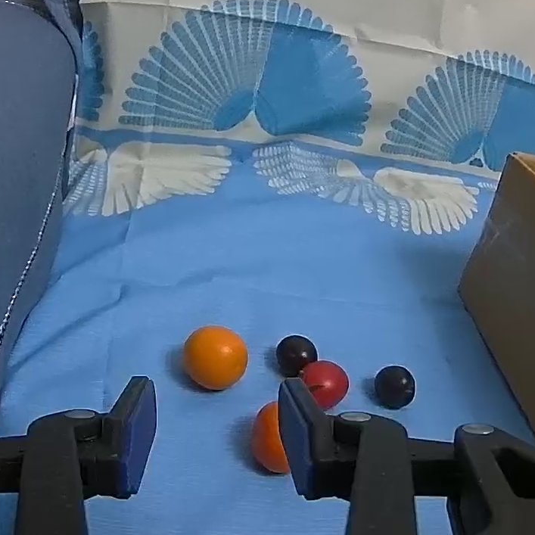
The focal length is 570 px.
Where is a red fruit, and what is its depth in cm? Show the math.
Location: (325, 378)
Endpoints: (314, 362), (339, 401)
Apparent size = √((339 − 314)² + (401 − 362)²) = 46 px
Physical size ≈ 2.9 cm
Depth = focal length × physical size / apparent size = 570 × 2.9 / 46 = 35.9 cm
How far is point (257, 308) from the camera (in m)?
0.410
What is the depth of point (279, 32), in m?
0.573
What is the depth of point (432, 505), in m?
0.280
